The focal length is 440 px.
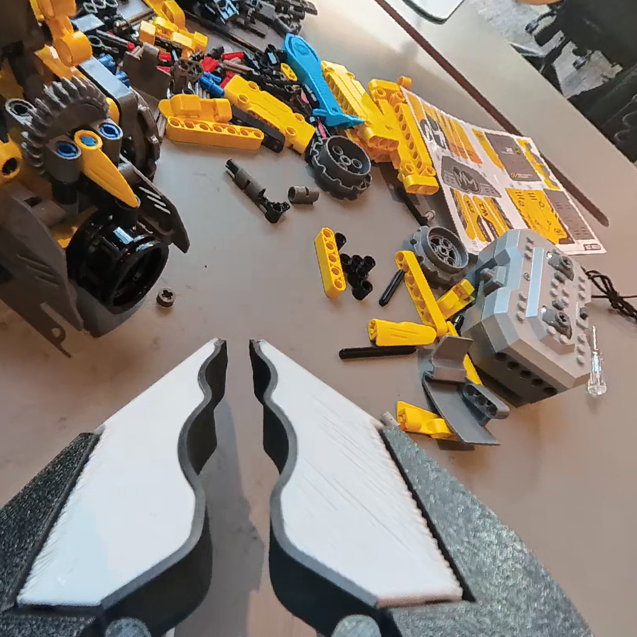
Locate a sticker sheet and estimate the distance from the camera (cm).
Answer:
(498, 183), 39.7 cm

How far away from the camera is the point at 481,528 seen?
7.5 centimetres

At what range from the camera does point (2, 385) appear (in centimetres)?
13.1

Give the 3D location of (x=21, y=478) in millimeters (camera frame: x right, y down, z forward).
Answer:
(-94, 51, 119)

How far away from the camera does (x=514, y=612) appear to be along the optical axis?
0.202 ft

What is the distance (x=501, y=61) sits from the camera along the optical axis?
0.548 m

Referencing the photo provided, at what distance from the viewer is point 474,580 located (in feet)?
0.215

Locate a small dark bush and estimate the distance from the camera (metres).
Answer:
(166, 297), 0.184 metres

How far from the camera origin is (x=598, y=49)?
1.941m

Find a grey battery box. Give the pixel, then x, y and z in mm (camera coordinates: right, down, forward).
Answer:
(532, 314), at (104, 4, 249)

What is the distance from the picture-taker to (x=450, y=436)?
0.220 metres

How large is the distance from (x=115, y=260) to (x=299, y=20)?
0.312 meters

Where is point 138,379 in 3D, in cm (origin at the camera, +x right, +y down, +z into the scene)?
(-7.0, 2.5, 15.7)

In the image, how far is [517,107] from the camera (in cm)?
50.6

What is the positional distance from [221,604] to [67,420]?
8.2cm
